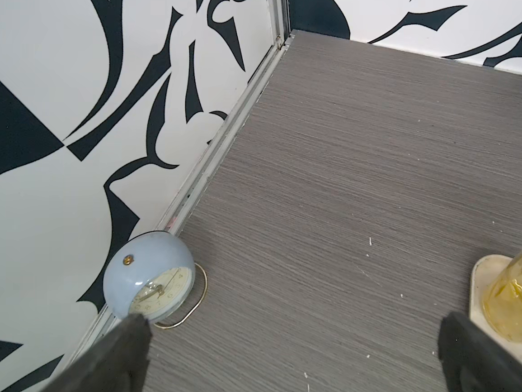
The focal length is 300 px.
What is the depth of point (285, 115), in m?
0.51
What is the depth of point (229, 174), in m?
0.46
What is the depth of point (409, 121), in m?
0.49
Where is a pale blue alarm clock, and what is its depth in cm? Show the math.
Position in the image: (149, 277)
Edges: (124, 244), (172, 312)
Size in the image = sqrt((172 - 124)^2 + (312 - 244)^2) = 83 px
True size: about 8.5 cm
Distance = focal length * true size / size in the image = 300 * 8.5 / 83 = 30.7 cm
